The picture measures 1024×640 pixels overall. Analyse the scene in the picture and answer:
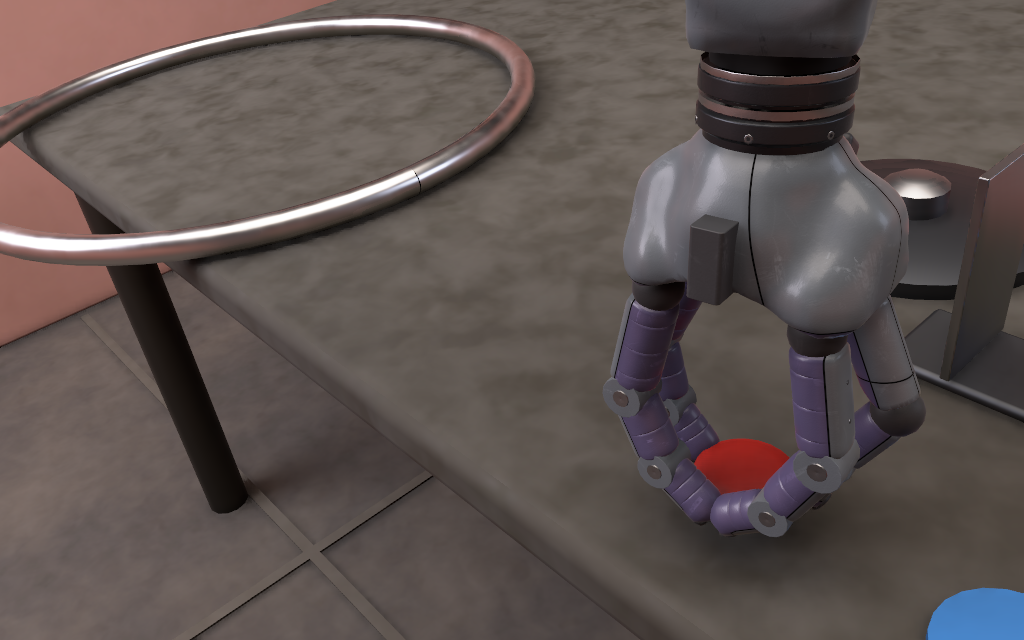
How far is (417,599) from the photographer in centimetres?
139.6

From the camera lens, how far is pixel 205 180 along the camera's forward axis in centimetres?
92.5

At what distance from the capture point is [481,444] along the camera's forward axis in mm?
543

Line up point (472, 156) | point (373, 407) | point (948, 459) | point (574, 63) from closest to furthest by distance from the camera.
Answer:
1. point (948, 459)
2. point (373, 407)
3. point (472, 156)
4. point (574, 63)

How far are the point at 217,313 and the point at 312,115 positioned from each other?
1.245 meters

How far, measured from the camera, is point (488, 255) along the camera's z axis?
2.397ft

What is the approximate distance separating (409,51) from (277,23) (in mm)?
233

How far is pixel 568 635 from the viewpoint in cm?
131.1

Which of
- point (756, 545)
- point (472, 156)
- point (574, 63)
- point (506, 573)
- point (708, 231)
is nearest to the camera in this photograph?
point (708, 231)

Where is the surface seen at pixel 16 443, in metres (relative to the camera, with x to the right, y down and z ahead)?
(-1.021, 0.254, 1.841)

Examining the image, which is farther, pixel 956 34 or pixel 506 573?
pixel 506 573

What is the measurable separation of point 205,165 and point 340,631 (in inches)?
29.95

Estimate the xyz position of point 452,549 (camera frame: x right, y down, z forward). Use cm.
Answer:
(-9.8, 37.8, 147.2)

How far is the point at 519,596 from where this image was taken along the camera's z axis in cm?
137.8

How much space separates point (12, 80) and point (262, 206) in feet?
4.789

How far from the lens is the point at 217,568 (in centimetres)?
149.7

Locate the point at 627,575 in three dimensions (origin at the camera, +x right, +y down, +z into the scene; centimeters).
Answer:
(5.8, 12.9, 45.2)

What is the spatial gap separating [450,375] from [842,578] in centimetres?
27.8

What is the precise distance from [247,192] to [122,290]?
55.5cm

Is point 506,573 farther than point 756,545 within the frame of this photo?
Yes

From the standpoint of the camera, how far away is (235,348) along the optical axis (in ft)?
6.685

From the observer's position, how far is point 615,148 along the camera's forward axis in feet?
2.867

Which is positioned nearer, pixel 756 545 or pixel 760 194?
pixel 760 194
